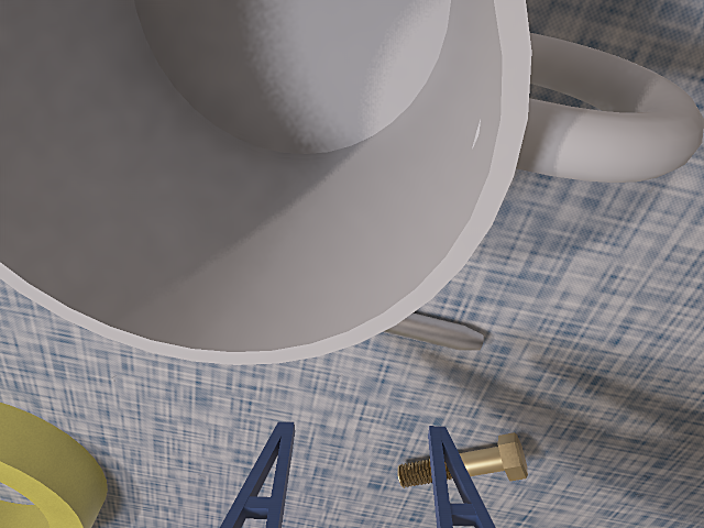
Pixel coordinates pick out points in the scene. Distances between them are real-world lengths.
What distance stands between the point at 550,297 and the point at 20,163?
15.3cm

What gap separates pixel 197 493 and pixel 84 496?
0.171 feet

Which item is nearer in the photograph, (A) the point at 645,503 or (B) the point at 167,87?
(B) the point at 167,87

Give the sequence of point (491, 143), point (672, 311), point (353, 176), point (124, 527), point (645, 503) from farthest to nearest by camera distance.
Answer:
1. point (124, 527)
2. point (645, 503)
3. point (672, 311)
4. point (353, 176)
5. point (491, 143)

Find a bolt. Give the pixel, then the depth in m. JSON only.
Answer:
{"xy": [474, 463], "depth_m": 0.215}

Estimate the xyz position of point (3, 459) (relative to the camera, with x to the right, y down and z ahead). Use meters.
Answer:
(-0.146, 0.082, 0.220)

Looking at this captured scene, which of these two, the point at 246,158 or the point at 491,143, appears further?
the point at 246,158

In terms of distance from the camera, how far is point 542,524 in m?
0.257

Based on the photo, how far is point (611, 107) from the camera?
0.325ft

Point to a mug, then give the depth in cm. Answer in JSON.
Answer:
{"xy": [289, 158], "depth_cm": 14.5}

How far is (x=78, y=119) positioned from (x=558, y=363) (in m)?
0.171

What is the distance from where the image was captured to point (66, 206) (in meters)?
0.093

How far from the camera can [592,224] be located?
0.158 metres

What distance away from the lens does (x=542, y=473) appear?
0.765ft

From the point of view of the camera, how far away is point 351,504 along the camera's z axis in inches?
10.27

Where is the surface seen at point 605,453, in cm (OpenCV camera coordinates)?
(10.7, 8.0, 22.1)

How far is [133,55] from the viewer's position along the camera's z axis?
4.97 inches

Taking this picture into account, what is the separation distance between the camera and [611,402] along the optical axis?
20.3cm

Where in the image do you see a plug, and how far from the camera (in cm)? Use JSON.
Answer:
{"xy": [438, 332], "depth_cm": 17.8}

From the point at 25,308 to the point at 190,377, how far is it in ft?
0.219
